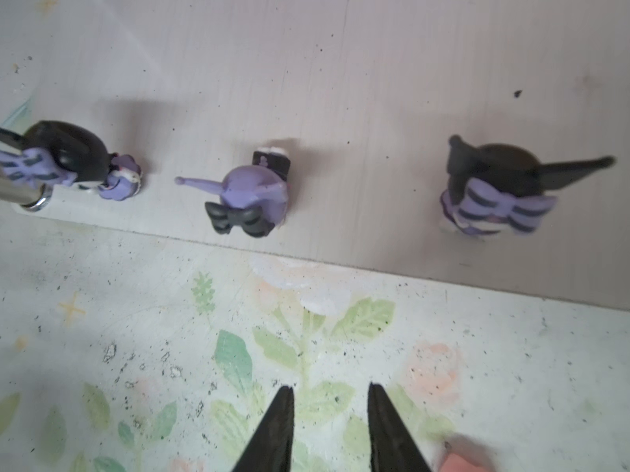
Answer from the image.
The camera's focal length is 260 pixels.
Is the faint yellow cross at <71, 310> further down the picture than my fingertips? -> no
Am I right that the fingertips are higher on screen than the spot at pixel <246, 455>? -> yes
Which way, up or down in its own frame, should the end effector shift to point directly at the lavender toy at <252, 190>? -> up
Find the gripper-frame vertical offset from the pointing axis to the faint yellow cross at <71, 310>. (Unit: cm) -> down by 7.7 cm
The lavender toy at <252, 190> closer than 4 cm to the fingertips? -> no
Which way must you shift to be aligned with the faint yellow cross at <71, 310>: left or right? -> left
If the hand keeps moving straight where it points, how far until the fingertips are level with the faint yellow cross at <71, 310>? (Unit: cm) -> about 14.5 cm
